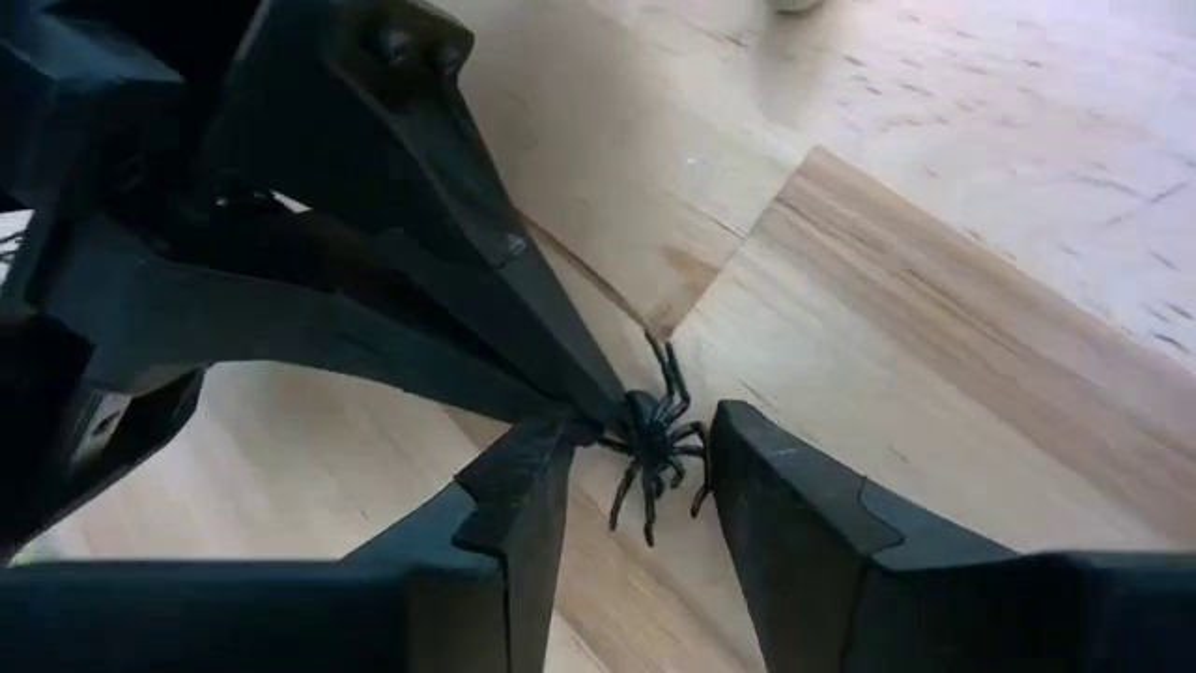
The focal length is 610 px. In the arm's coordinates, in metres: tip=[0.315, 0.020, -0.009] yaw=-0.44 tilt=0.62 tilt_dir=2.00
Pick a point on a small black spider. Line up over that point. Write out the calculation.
Small black spider: pixel (649, 440)
Spot straight below the gripper: (657, 432)
Offset right in the picture ≈ -0.001 m
Offset up in the picture ≈ -0.002 m
Picture right, in the arm's axes = (cos(yaw), sin(yaw)) = (cos(-0.44), sin(-0.44)) = (0.905, -0.426)
Picture up, in the arm's axes = (-sin(yaw), cos(yaw)) = (0.426, 0.905)
Move = offset right * picture right + offset up * picture up = -0.001 * (0.905, -0.426) + (-0.002) * (0.426, 0.905) = (-0.002, -0.001) m
Target = tip + move = (0.315, 0.020) + (-0.002, -0.001) = (0.313, 0.019) m
Length of the move = sqrt((-0.002)^2 + (-0.001)^2) = 0.002 m
Lined up before moving (within 0.02 m)? 0.002 < 0.02, so yes
